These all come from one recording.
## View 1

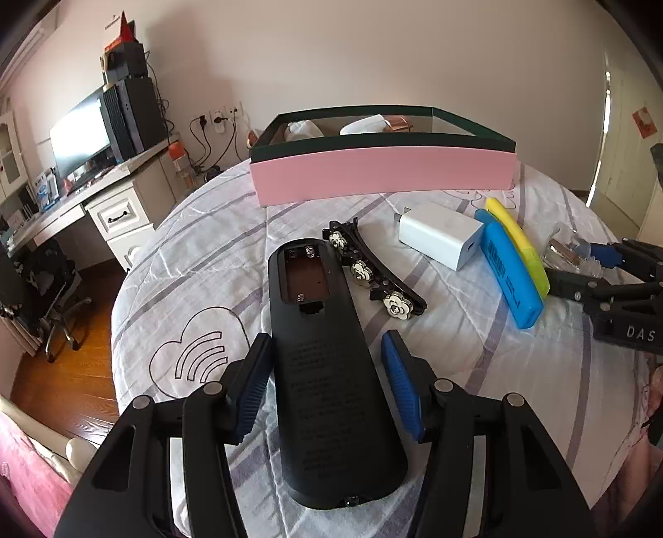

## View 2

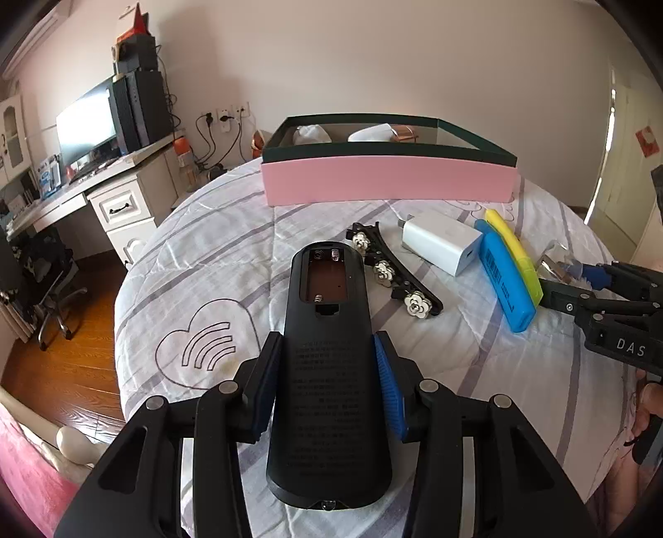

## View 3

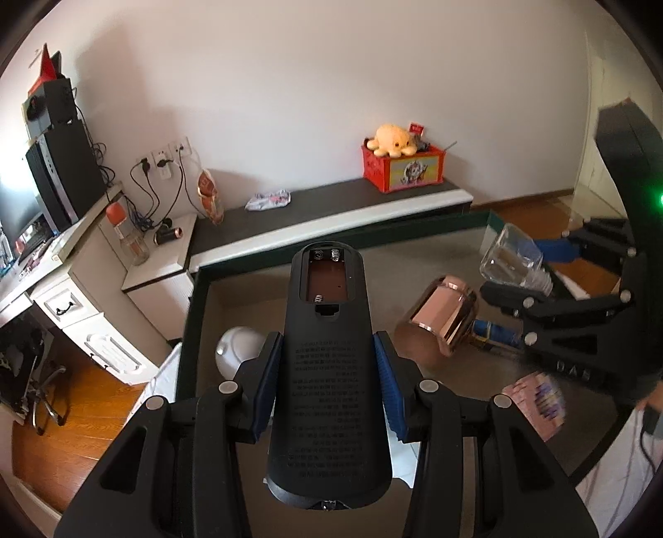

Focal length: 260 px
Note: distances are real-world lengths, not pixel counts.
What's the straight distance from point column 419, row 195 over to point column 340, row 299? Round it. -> My estimate is 39 inches.
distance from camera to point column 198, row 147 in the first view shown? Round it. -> Maybe 44 inches.
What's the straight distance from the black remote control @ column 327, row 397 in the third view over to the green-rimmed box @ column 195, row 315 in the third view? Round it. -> Somewhere around 5 inches.
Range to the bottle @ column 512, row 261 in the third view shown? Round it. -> That's 6 inches.
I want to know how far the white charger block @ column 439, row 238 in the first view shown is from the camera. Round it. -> The depth is 6 inches.
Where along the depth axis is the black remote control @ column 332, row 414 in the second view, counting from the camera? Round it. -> Roughly 3 inches.
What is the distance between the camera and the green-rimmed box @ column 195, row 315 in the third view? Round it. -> The green-rimmed box @ column 195, row 315 in the third view sits about 6 inches away.
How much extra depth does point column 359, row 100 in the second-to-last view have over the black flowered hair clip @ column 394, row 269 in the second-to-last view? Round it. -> I'd say 38 inches.
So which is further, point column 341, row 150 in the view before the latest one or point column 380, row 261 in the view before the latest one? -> Looks like point column 341, row 150 in the view before the latest one.
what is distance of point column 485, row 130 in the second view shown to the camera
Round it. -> Looks like 48 inches.
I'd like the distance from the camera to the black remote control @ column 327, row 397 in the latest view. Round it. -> Estimated at 3 inches.
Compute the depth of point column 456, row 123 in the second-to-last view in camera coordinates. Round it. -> The depth is 47 inches.
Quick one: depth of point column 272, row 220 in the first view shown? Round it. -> Close to 8 inches.
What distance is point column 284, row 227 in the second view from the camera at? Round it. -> It's 8 inches away.
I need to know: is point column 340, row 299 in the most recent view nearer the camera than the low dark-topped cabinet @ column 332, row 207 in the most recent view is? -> Yes
